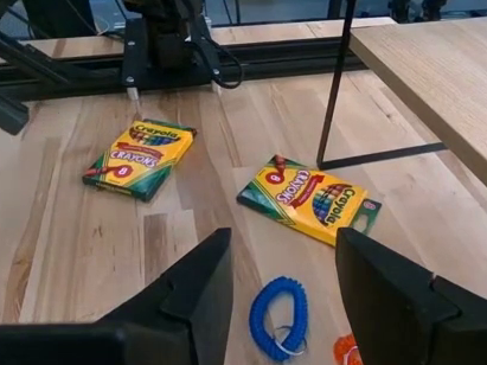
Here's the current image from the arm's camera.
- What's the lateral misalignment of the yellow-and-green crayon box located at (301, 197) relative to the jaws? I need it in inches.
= right 1.2
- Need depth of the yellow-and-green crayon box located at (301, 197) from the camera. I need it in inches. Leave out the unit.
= 13.7
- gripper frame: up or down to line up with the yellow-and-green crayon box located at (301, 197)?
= down
